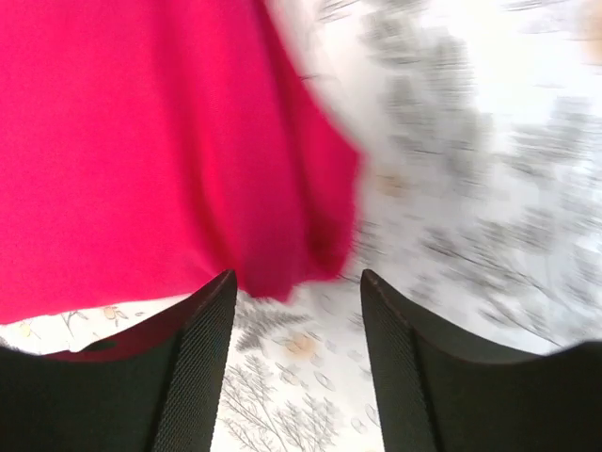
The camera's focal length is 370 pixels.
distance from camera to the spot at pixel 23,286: 0.218 m
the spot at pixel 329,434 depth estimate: 0.201 m
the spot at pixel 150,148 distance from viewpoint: 0.179 m
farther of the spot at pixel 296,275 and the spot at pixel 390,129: the spot at pixel 296,275
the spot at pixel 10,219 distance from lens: 0.209 m
